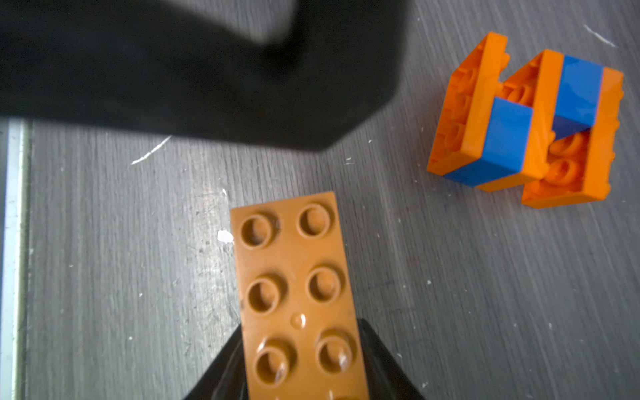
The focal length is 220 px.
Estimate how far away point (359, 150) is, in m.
0.138
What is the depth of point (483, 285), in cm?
12.4
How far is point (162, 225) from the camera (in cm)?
13.4
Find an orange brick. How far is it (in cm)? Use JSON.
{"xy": [301, 338], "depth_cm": 5.8}
